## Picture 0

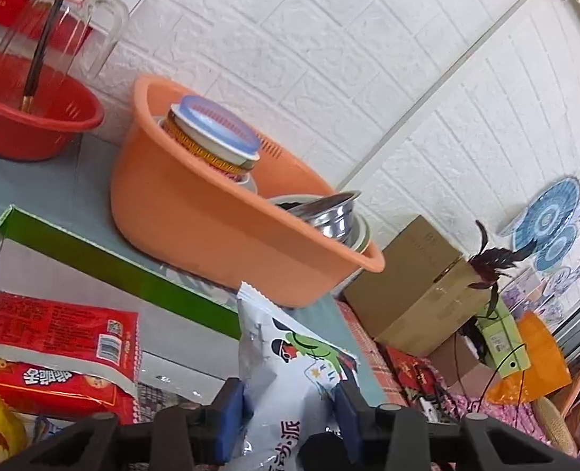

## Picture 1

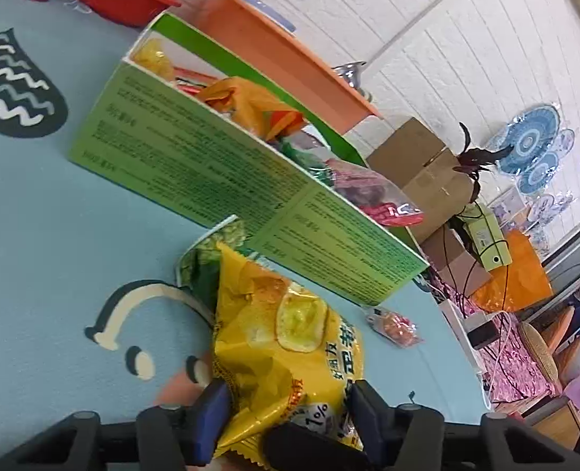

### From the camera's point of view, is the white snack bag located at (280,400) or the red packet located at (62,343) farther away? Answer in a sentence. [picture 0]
Between the red packet located at (62,343) and the white snack bag located at (280,400), the object deeper in the scene is the red packet.

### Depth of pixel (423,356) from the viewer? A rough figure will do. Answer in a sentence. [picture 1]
The camera is separated from pixel (423,356) by 354 mm.

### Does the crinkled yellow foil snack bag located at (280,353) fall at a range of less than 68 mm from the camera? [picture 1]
No

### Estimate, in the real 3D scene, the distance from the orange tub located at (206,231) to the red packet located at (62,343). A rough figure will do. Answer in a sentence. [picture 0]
The actual distance between the orange tub located at (206,231) and the red packet located at (62,343) is close to 171 mm.

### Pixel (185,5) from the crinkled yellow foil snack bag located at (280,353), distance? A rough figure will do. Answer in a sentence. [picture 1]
From pixel (185,5) to the crinkled yellow foil snack bag located at (280,353) it is 640 mm.

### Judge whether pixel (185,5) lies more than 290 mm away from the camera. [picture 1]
Yes

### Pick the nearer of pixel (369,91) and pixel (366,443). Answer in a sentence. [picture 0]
Depth-wise, of pixel (369,91) and pixel (366,443), the nearer is pixel (366,443).

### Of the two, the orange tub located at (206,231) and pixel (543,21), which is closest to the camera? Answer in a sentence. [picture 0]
Of the orange tub located at (206,231) and pixel (543,21), nearest the camera position is the orange tub located at (206,231).

